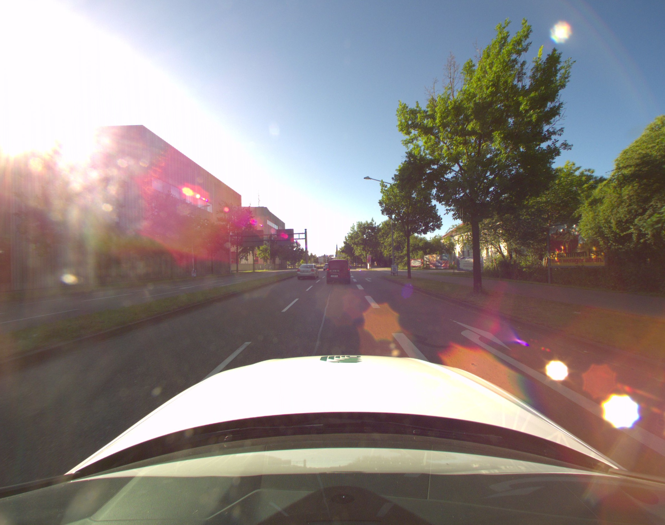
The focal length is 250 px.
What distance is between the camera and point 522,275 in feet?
74.5

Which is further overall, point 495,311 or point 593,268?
point 593,268

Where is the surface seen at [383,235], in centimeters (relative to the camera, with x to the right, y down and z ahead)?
(1228, -669, 6558)

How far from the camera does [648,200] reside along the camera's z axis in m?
10.1

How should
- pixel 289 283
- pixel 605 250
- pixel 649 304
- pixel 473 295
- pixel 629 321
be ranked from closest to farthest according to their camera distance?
pixel 629 321
pixel 649 304
pixel 473 295
pixel 605 250
pixel 289 283

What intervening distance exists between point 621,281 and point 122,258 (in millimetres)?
44777

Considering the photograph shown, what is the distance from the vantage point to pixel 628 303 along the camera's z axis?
713 cm

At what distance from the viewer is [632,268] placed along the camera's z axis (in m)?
10.7

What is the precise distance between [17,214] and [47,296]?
6.87 m

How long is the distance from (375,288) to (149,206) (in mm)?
29991

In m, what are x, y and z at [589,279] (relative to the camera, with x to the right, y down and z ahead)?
(13.50, 0.95, 13.31)

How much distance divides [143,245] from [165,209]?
4621 millimetres

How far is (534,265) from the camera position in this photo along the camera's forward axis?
19.6m

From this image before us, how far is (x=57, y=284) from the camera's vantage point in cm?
2407

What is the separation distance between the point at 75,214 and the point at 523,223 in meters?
32.2

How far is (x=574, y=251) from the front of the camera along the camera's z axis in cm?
1461

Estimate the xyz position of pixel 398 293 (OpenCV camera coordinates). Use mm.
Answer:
(3024, 1573, 12220)

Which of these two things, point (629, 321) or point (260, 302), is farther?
point (260, 302)

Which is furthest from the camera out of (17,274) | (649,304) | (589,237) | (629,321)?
(17,274)

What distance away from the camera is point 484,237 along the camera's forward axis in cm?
2115

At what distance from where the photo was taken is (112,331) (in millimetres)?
5328

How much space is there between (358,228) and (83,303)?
1648 inches

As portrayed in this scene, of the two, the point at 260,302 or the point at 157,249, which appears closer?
the point at 260,302
